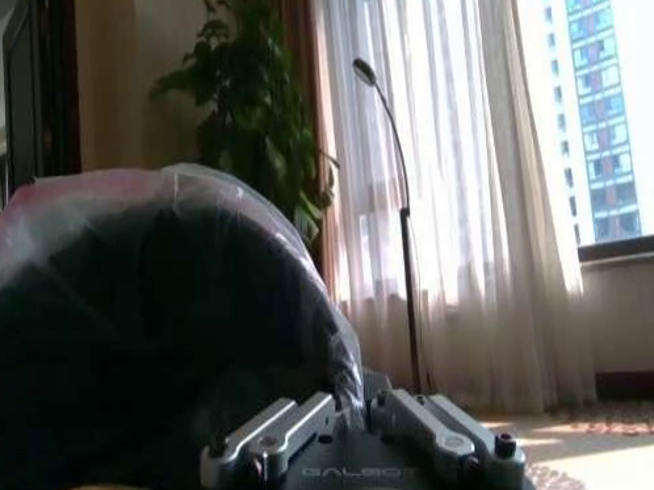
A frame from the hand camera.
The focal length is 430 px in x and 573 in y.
In terms of distance from the camera, does the bin at (110, 318) exceed the spot at pixel (642, 30)? Reply YES or NO.
Answer: NO.
Depth of the spot at pixel (612, 178) from the viewer? Answer in a sentence.
Answer: Its depth is about 2.04 m.
Estimate how far from the lens the spot at pixel (581, 373) is. Answer in a sentence.
Answer: The depth is 1.89 m.
